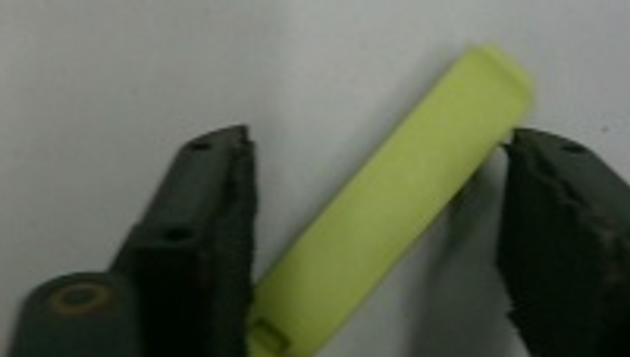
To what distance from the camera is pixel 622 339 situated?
0.226 ft

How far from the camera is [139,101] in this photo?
0.113m

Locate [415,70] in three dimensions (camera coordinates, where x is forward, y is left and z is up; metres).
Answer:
(0.113, -0.017, 0.018)

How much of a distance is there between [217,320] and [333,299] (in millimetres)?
35

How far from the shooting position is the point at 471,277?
0.110 meters

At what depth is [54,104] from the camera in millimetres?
113

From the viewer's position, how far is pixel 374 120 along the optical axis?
0.112 meters

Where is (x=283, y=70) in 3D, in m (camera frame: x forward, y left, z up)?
(0.113, 0.005, 0.018)

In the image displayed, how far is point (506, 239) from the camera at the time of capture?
9.4 centimetres

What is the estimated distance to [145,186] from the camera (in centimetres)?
11.1

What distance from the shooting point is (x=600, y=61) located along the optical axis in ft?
0.372

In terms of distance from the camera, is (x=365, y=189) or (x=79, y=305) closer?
(x=79, y=305)

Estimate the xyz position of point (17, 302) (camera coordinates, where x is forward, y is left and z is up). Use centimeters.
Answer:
(10.9, 4.8, -2.0)

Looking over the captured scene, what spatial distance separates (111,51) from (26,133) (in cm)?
1.9

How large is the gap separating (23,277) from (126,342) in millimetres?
57

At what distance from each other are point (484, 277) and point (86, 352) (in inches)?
2.70

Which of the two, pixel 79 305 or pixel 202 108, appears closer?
pixel 79 305

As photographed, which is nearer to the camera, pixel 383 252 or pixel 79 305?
pixel 79 305

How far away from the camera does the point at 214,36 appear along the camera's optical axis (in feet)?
0.374

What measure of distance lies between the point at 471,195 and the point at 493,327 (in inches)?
0.87
